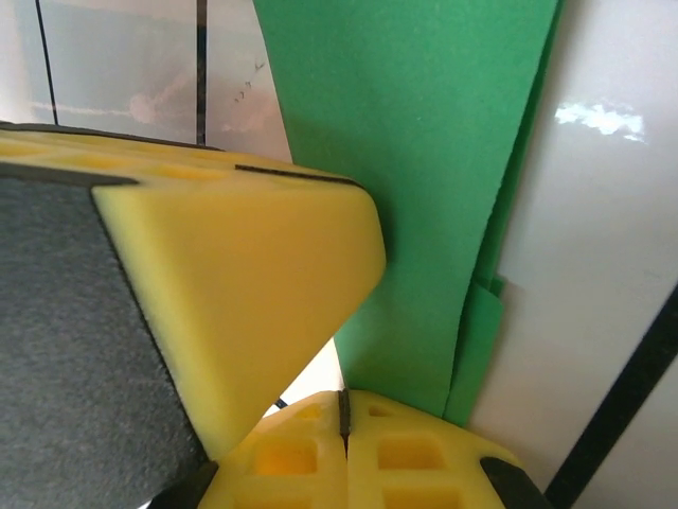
> Sideways adjustment for the paper at pixel (424, 191)? Use centimeters. Use a full sentence.
The off-center distance of the paper at pixel (424, 191) from the gripper centerline is 1 cm to the right.
> How much do I need to move up or down, in my own frame, to center the gripper on the paper at pixel (424, 191)? Use centimeters. Use a full sentence.
In the eye-in-hand camera, the up/down gap between the gripper's aim and the paper at pixel (424, 191) is 5 cm up.
